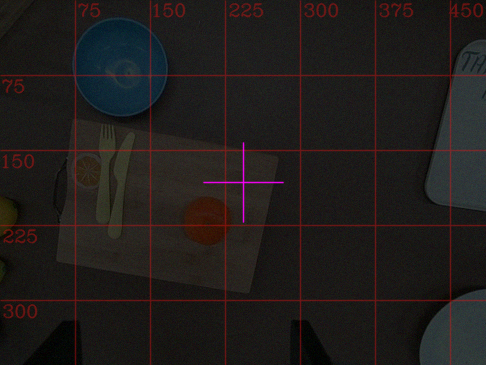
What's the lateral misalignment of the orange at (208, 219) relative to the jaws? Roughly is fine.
right: 9 mm
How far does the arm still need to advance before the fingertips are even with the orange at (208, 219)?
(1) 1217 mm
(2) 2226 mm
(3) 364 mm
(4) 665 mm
3
